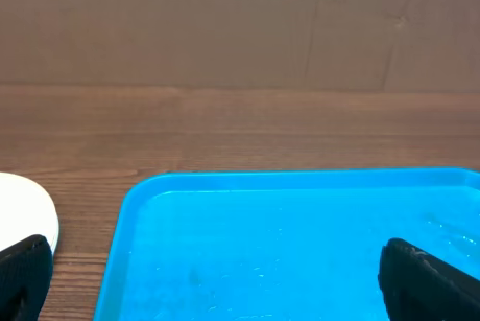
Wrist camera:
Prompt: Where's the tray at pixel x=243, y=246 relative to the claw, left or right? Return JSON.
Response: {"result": "right"}

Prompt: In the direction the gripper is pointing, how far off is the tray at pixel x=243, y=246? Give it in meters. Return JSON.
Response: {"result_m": 0.156}

